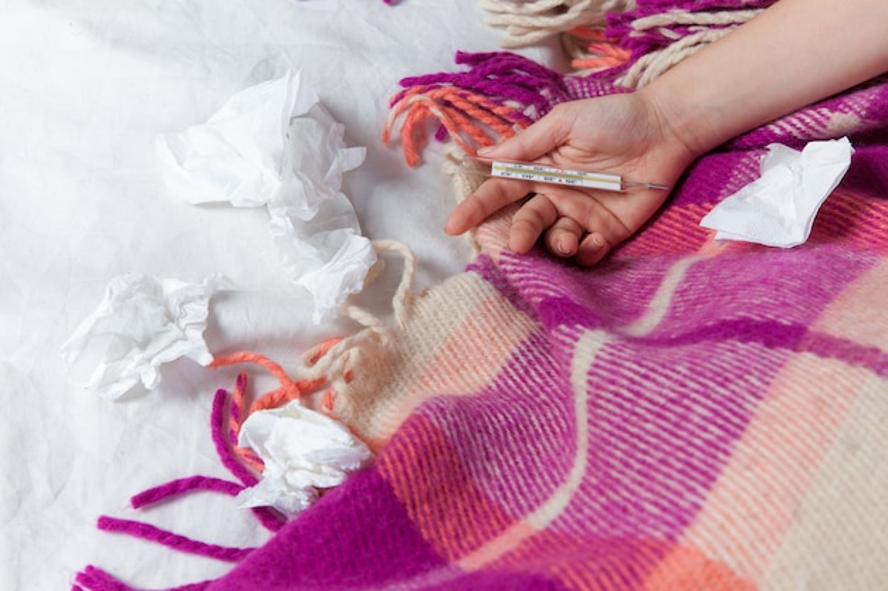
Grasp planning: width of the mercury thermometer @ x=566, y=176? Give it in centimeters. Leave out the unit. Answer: 1.1
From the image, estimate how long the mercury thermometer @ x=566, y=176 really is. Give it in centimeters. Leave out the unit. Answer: 12.3
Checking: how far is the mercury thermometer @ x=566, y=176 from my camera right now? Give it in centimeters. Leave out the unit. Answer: 97.1
